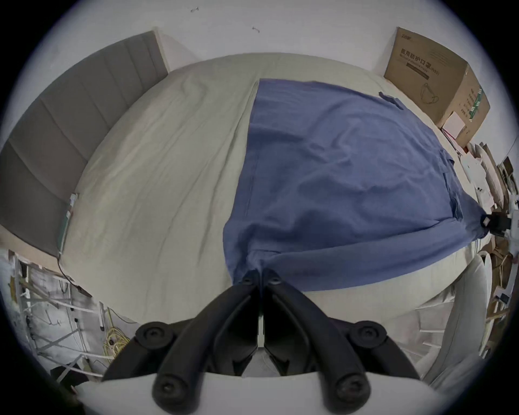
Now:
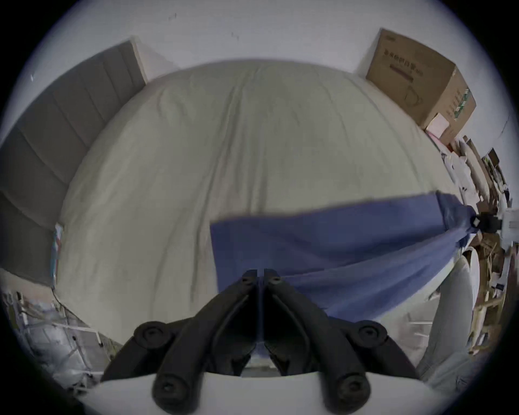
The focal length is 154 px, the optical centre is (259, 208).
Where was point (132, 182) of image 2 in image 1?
[153, 151]
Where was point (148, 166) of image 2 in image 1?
[170, 137]
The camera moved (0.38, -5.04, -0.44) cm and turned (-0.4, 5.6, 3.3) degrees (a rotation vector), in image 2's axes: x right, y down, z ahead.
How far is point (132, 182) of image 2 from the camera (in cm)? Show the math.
Match in image 1: (153, 151)
Lens distortion: too large to triangulate
Depth ≈ 21.8 cm
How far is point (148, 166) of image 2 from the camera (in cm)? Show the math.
Match in image 1: (170, 137)
Lens distortion: too large to triangulate
Depth ≈ 23.3 cm
